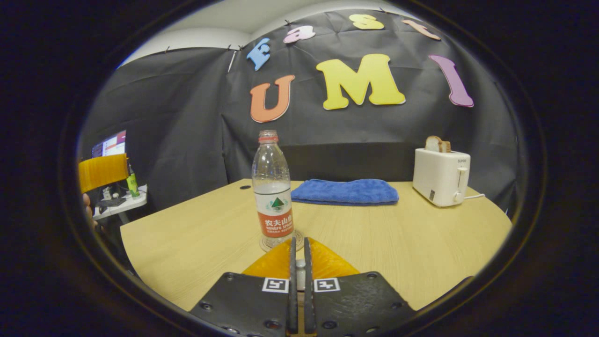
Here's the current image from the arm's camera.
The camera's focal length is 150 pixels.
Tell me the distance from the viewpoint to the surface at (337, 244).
I'd say 10.1 inches.
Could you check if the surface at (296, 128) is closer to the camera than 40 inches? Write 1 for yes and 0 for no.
1
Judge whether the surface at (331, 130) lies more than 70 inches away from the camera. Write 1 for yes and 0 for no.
0
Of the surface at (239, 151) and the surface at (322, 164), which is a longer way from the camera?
The surface at (239, 151) is farther.
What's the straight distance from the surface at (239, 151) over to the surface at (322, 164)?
Looks like 25.0 inches.
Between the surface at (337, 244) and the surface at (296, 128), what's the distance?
Straight line: 26.8 inches.
